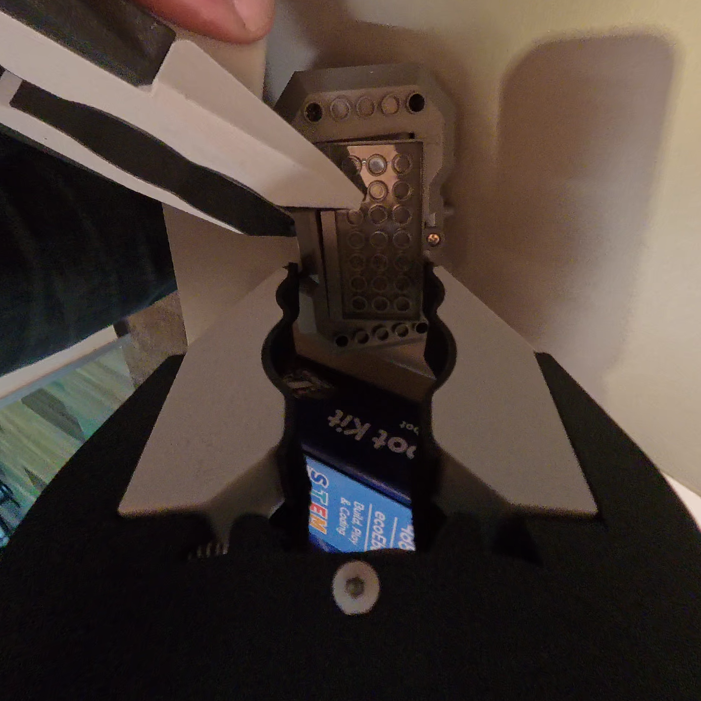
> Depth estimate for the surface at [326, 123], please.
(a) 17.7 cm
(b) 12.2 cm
b
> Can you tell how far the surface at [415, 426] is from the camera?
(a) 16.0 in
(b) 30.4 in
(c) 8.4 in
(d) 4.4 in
c
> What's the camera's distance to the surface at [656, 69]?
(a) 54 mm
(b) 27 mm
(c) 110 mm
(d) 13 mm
c
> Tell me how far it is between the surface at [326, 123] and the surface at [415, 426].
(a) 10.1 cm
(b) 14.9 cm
b
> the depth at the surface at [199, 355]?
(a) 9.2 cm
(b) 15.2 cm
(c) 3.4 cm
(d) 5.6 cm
a
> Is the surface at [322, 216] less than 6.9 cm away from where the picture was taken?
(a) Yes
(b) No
b
